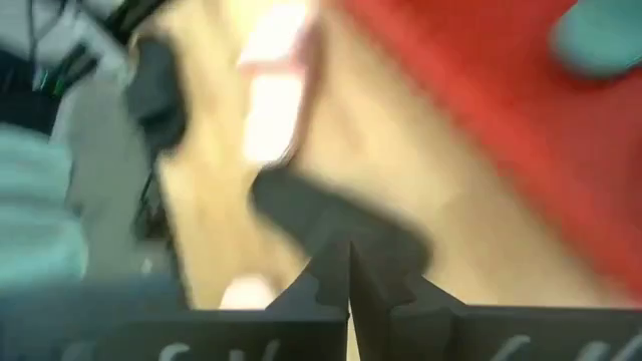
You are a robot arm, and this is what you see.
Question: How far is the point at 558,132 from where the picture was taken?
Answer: 12.6 inches

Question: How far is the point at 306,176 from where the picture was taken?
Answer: 17.2 inches

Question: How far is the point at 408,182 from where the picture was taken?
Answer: 15.1 inches

